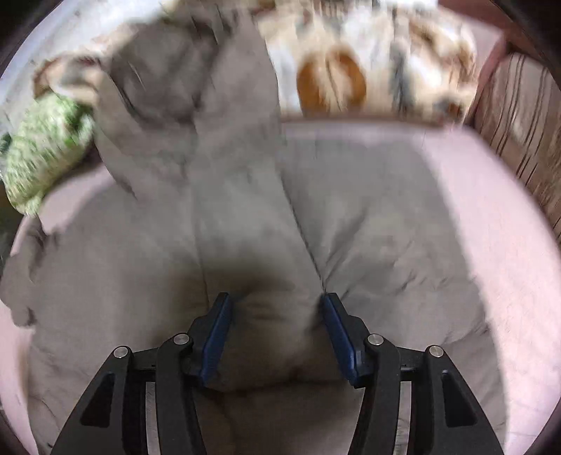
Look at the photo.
Give the 3D distance separating point x=313, y=358 and point x=203, y=137.
Approx. 236 mm

Find the distance between point x=106, y=154 and the camera.
Approx. 210 mm

Depth reading at point x=203, y=137?
Approx. 214 mm

Does the camera see point x=228, y=414 at a greater distance than point x=420, y=181?
No

How far off is point x=313, y=358 from whoever took this picture?
Approx. 106 mm

